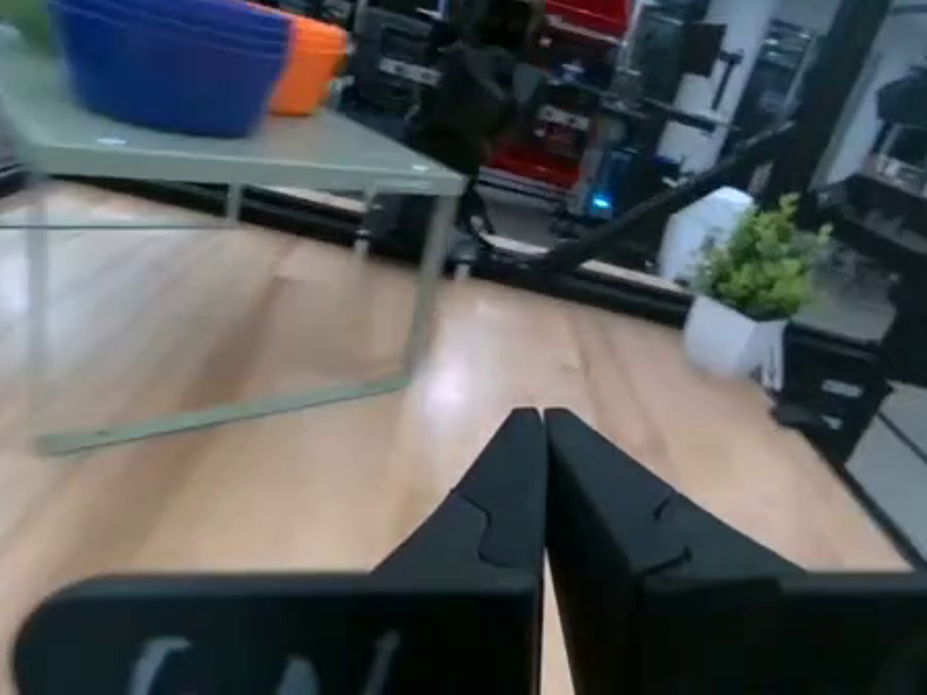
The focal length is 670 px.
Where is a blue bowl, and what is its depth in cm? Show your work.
Location: (162, 81)
Edge pixels: (147, 125), (167, 34)
Size in pixels = √((167 − 147)² + (125 − 34)²) = 93 px
Physical size ≈ 4.4 cm
Depth = focal length × physical size ÷ size in pixels = 670 × 4.4 ÷ 93 = 31.7 cm
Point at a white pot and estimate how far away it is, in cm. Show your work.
Location: (735, 343)
Edge pixels: (684, 327), (780, 356)
Size in pixels = √((780 − 684)² + (356 − 327)²) = 100 px
Physical size ≈ 10.1 cm
Depth = focal length × physical size ÷ size in pixels = 670 × 10.1 ÷ 100 = 67.7 cm
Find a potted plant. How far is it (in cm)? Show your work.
Location: (753, 270)
Edge pixels: (698, 265), (806, 301)
Size in pixels = √((806 − 698)² + (301 − 265)²) = 114 px
Physical size ≈ 10.0 cm
Depth = focal length × physical size ÷ size in pixels = 670 × 10.0 ÷ 114 = 58.8 cm
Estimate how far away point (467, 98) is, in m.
0.495
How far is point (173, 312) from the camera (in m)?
0.480
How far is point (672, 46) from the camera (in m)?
3.573
